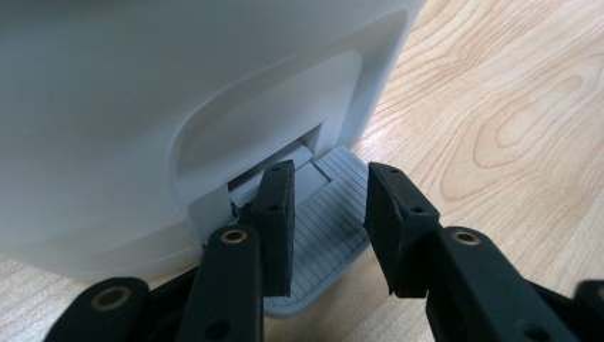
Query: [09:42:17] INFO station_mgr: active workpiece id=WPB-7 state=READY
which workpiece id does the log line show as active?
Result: The active workpiece id is WPB-7.
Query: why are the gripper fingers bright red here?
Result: They're black, not red.
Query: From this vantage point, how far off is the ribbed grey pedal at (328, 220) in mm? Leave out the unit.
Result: 99
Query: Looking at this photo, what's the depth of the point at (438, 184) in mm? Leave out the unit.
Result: 140
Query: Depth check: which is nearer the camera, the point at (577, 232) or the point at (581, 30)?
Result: point at (577, 232)
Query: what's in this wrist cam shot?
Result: A black two-finger gripper is reaching toward a ribbed grey pedal at the base of a smooth light grey object on a wood-grain surface.
